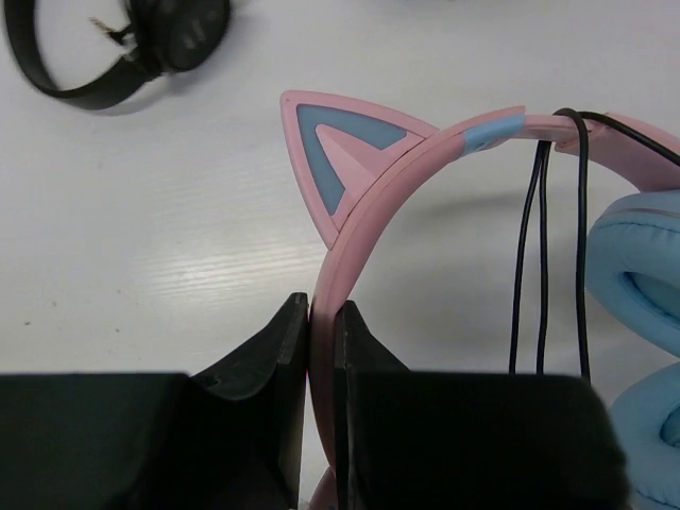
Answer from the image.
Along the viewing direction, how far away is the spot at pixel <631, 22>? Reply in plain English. The spot at pixel <631, 22> lies at roughly 29.6 centimeters from the camera.
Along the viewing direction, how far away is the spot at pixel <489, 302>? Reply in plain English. The spot at pixel <489, 302> lies at roughly 29.4 centimeters from the camera.
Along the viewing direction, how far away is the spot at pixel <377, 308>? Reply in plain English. The spot at pixel <377, 308> lies at roughly 29.9 centimeters from the camera.
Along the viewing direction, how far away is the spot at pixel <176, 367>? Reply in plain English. The spot at pixel <176, 367> lies at roughly 30.5 centimeters from the camera.
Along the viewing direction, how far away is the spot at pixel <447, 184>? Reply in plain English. The spot at pixel <447, 184> lies at roughly 29.9 centimeters from the camera.
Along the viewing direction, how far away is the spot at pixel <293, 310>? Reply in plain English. The spot at pixel <293, 310> lies at roughly 12.6 centimeters from the camera.
